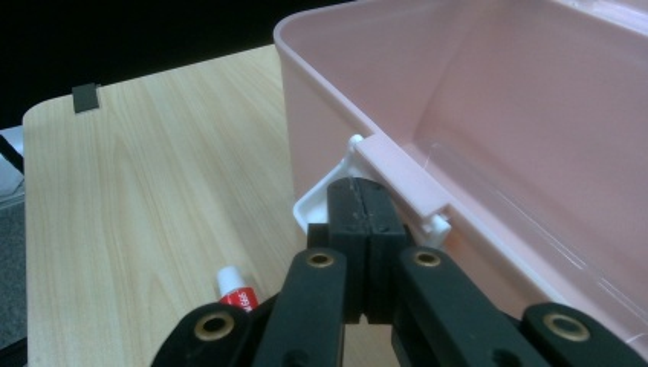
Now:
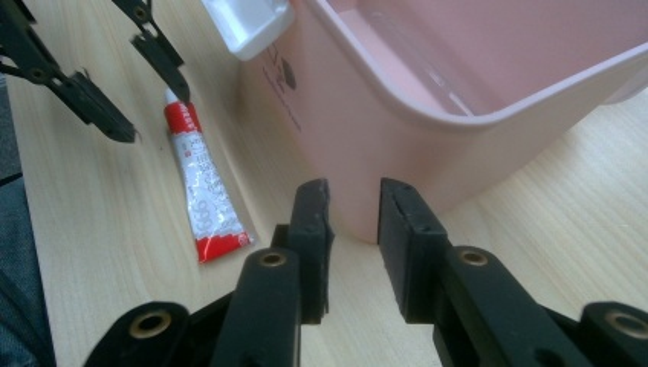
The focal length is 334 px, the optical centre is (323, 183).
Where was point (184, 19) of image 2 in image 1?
[229, 168]
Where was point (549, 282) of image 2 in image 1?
out of view
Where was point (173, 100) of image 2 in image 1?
[232, 286]
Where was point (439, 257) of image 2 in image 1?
on the gripper
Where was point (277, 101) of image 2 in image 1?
hidden
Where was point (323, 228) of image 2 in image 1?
on the gripper
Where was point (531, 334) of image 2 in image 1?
on the gripper
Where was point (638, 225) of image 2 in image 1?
out of view
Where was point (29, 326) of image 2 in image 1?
out of view
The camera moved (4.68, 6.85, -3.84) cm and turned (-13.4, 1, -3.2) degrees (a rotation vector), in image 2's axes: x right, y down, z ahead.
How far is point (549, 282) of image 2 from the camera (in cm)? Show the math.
In image 1: out of view, so can't triangulate
Depth by eye ≈ 20.7 cm
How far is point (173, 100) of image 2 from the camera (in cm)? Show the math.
In image 1: (232, 286)
Lens distortion: small
With the camera's turn undone = (232, 286) rotated by (13.4, -1, 3.2) degrees = (226, 200)
Disparity in y = 200 - 100 = 100 px
Pixels from centre = 200 - 183 = 17 px
Depth = (focal length × move down - pixels from centre × move ahead) / disparity = (334 × 6.85 - 17 × (-3.84)) / 100 = (2287.9 - (-65.28)) / 100 = 2353.18 / 100 = 23.5 cm
